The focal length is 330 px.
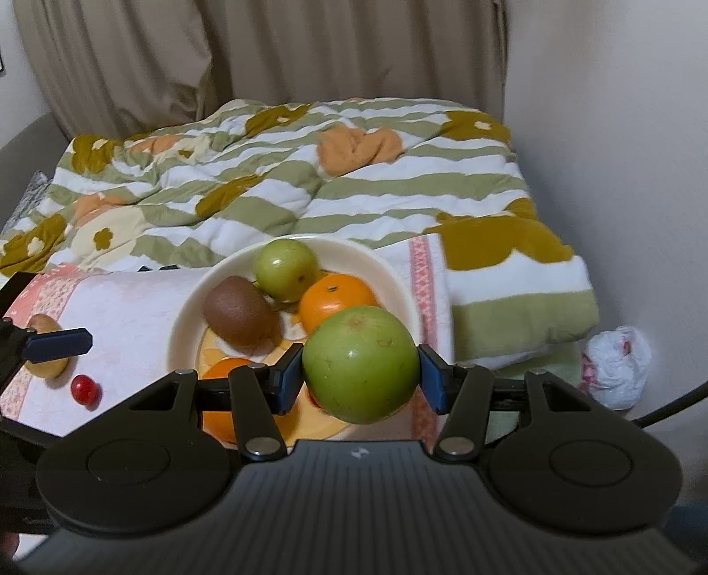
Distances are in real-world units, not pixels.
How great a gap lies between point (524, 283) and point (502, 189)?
1.069 ft

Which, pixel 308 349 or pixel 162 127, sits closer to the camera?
pixel 308 349

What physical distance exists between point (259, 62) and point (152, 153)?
55.3cm

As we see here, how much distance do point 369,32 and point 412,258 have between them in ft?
3.621

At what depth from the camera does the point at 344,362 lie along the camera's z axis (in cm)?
11.2

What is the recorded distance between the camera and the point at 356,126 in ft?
2.948

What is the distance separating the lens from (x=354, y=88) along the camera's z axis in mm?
1174

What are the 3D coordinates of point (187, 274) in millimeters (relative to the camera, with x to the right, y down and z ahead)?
(-198, 0, 346)

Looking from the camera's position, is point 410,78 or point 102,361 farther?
point 410,78

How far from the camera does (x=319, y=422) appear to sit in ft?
0.694

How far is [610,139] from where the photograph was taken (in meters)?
0.486

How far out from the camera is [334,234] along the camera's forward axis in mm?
602

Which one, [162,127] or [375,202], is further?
[162,127]

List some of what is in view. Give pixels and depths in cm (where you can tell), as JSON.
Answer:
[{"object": "white plastic bag", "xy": [617, 365], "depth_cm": 44.6}, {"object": "brown fruit", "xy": [48, 369]}, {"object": "striped floral blanket", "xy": [288, 177], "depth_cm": 69.6}, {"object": "big green apple", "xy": [361, 364], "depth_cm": 11.1}]

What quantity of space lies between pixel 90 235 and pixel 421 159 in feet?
2.959

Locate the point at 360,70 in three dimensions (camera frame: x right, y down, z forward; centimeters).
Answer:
(0.5, -79.4, 111.0)

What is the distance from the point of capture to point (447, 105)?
101.5 centimetres

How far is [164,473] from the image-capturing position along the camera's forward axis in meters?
0.044
